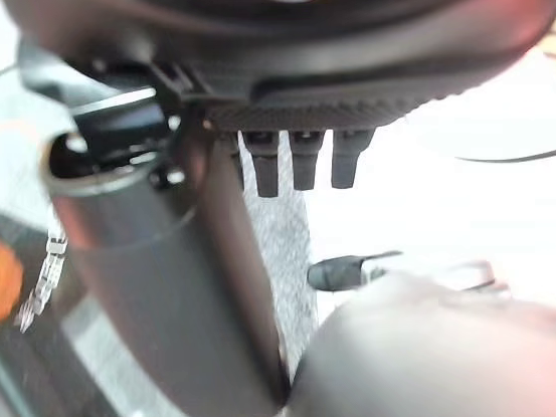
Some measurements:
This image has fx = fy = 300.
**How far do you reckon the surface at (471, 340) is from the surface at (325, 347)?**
0.043 m

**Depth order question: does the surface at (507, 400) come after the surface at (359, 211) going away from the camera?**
no

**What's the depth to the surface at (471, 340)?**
0.088 m

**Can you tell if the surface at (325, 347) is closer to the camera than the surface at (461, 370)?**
no

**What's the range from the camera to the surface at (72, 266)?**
0.256 m

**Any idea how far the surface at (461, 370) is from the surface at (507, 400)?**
0.011 m

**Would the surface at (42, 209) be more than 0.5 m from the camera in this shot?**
no

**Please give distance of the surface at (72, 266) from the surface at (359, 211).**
0.530 m

